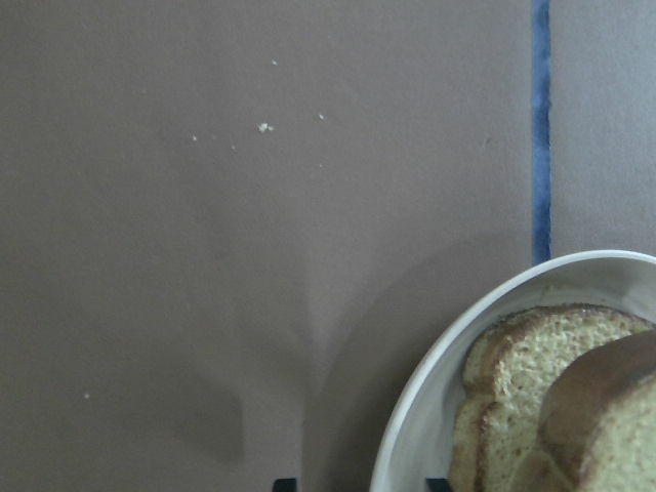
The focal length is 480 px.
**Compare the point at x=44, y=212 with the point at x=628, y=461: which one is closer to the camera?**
Closer: the point at x=628, y=461

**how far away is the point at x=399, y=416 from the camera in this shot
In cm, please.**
Somewhere near 16.4 cm.

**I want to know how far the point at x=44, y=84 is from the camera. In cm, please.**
The camera is 15.4 cm from the point at x=44, y=84.

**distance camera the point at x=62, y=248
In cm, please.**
15.6 cm, roughly.

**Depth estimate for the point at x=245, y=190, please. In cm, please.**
Estimated at 17.3 cm.

